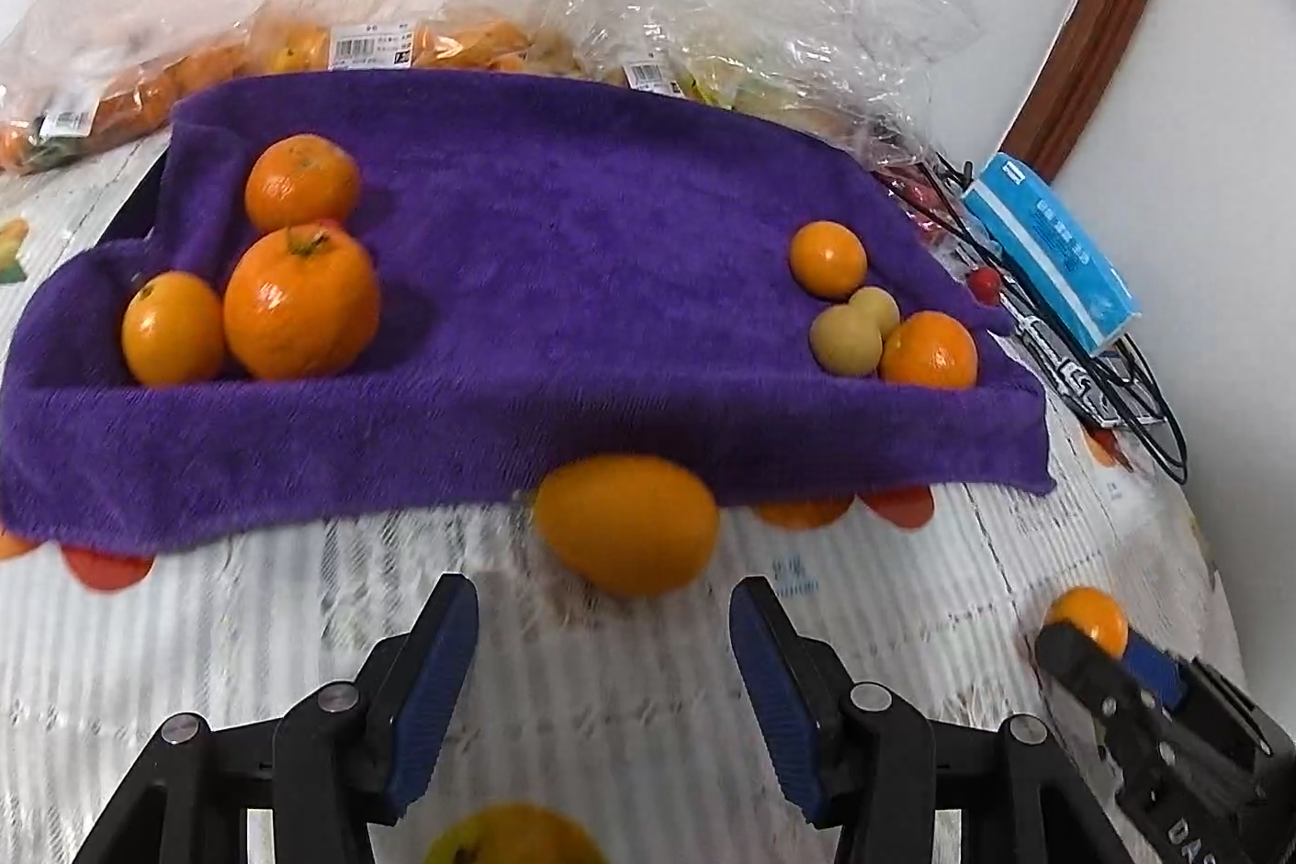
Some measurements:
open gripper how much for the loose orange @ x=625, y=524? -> Roughly 42 mm
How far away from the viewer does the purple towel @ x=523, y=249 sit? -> Roughly 198 mm
